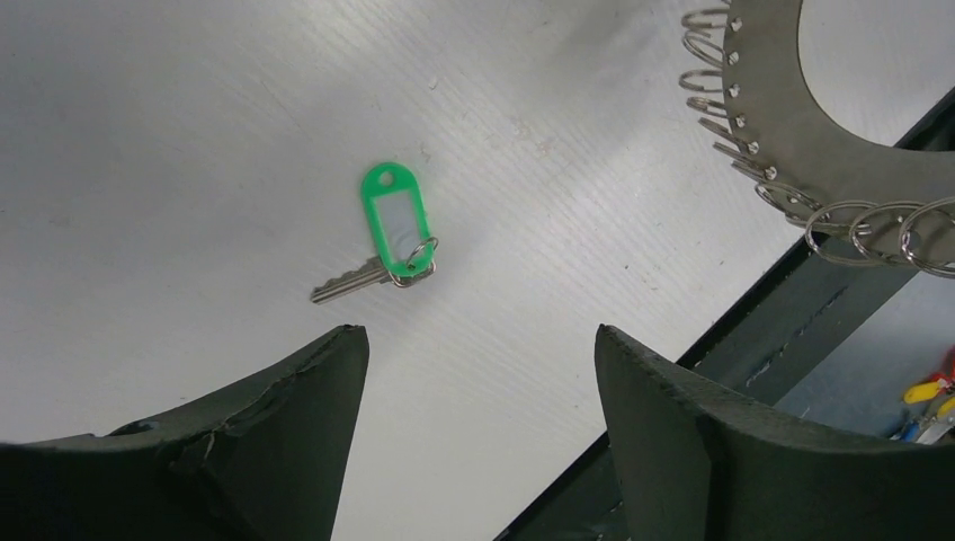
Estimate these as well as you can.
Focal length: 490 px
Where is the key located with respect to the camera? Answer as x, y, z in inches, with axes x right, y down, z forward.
(-1.8, 0.0, 8.2)
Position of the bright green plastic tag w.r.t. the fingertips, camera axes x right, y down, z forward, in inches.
(-1.4, -1.9, 1.8)
